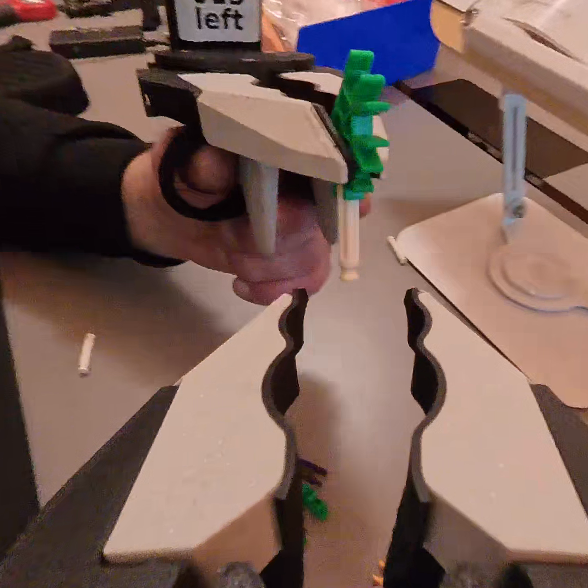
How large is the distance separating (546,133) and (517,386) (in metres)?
0.58

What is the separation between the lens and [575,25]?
25.0 cm

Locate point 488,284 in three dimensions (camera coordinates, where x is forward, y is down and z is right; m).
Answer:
(0.365, -0.007, 0.171)

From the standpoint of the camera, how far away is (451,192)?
1.534 feet

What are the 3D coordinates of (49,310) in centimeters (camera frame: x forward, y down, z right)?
(38.2, 1.7, -18.7)

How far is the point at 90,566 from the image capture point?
0.202ft

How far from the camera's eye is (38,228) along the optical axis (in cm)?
37.5

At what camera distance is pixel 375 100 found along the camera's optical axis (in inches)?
4.47

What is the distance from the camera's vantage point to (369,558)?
22.9 centimetres

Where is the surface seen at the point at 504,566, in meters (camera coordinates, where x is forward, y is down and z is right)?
(0.055, 0.039, 0.030)

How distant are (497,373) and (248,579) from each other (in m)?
0.06

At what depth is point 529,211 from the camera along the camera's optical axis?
0.43 m

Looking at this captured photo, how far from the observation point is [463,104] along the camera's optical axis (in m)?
0.61

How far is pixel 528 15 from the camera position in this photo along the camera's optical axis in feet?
0.88

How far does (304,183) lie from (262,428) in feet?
0.48
